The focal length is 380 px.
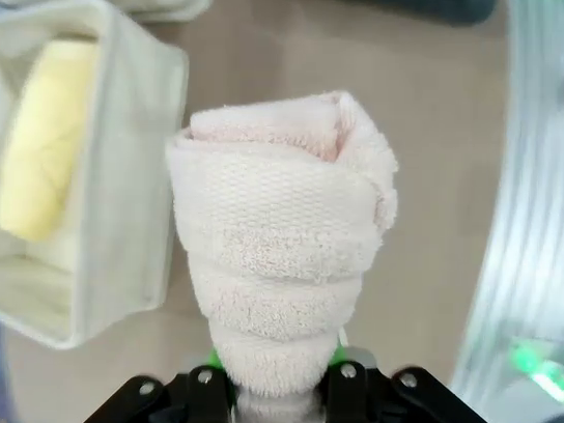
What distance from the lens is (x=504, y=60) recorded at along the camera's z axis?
1.021 ft

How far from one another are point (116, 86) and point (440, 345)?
1.207ft

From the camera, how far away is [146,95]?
0.292 m

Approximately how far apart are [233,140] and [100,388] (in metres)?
0.447

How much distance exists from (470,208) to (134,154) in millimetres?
303

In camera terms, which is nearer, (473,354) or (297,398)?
(297,398)

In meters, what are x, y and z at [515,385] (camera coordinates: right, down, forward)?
(0.343, 0.248, 0.430)

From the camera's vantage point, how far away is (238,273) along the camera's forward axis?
0.319 feet

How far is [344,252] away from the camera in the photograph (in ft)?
0.320

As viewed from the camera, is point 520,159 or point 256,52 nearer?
point 256,52

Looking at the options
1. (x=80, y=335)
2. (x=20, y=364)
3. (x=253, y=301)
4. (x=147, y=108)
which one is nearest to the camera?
(x=253, y=301)

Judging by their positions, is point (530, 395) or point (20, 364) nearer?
point (530, 395)

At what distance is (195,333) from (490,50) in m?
0.424

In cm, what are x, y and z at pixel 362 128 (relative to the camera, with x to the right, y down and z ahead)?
(2.4, -2.5, 10.9)

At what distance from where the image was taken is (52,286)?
35.1 cm

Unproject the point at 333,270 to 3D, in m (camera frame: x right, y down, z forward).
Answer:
(0.014, 0.015, 0.098)

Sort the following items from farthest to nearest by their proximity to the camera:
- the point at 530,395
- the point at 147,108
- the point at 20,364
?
the point at 20,364, the point at 530,395, the point at 147,108

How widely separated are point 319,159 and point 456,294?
0.975 feet

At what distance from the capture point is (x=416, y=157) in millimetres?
331

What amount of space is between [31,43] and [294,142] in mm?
380

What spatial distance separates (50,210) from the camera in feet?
1.141

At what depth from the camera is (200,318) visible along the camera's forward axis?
37.3 cm

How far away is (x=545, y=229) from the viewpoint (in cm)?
44.0
